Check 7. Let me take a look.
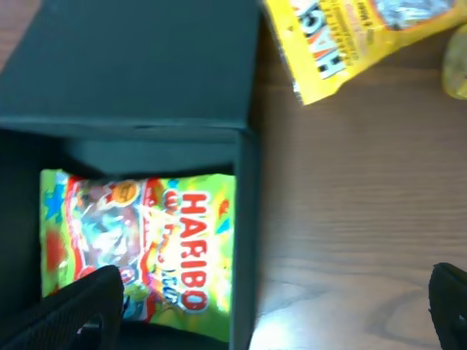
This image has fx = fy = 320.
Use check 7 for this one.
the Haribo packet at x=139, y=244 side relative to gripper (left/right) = left
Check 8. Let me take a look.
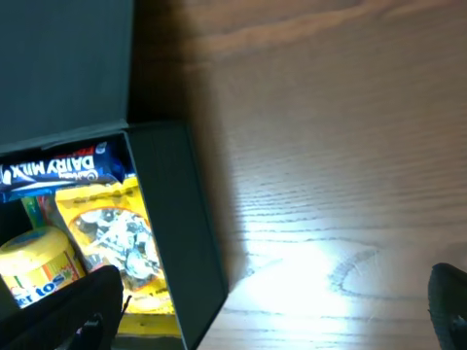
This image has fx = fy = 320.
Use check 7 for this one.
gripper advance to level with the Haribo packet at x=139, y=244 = 6.0 inches
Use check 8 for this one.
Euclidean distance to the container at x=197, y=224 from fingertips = 7.7 inches
